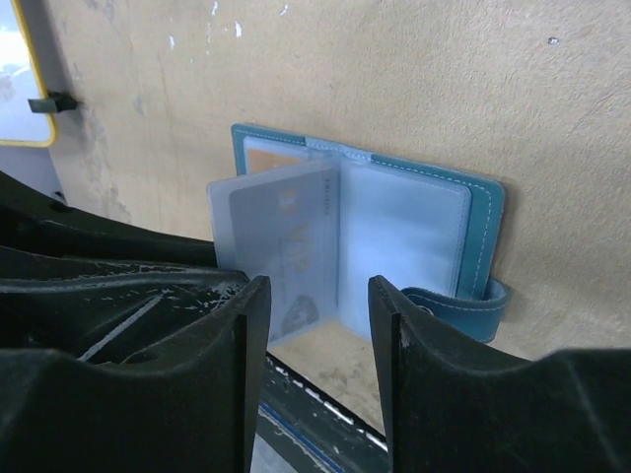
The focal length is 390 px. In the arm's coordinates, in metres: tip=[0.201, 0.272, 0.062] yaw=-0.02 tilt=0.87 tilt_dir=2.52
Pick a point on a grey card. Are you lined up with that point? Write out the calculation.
Grey card: at (286, 236)
Going straight down, the gripper lands at: (384, 247)
Error right in the picture ≈ -0.034 m
Error up in the picture ≈ 0.003 m
Picture right, in the arm's axes = (cos(yaw), sin(yaw)) = (cos(-0.02), sin(-0.02)) = (1.000, -0.020)
Picture up, in the arm's axes = (-sin(yaw), cos(yaw)) = (0.020, 1.000)
Move = error right · picture right + error up · picture up = -0.034 · (1.000, -0.020) + 0.003 · (0.020, 1.000) = (-0.034, 0.004) m
New position = tip + move = (0.201, 0.272) + (-0.034, 0.004) = (0.167, 0.276) m
Length of the move = √((-0.034)² + 0.004²) = 0.034 m
Lined up (within 0.02 m)? 0.034 ≥ 0.02, so no
